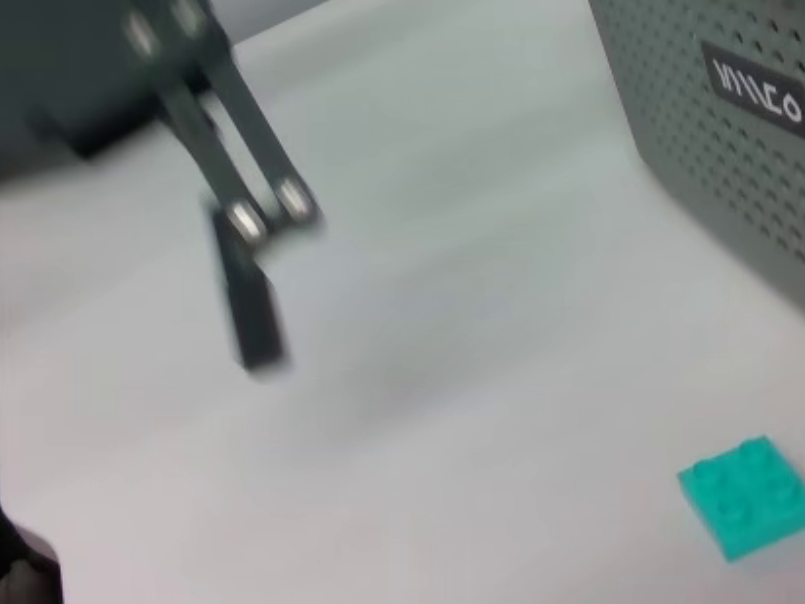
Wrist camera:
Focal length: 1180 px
Any idea how wide the teal block at (747, 497) is? (in cm) Number only. Answer: 3.3
what's the real distance the teal block at (747, 497) to the black label at (759, 88)
(in cm) Number only. Answer: 12.6
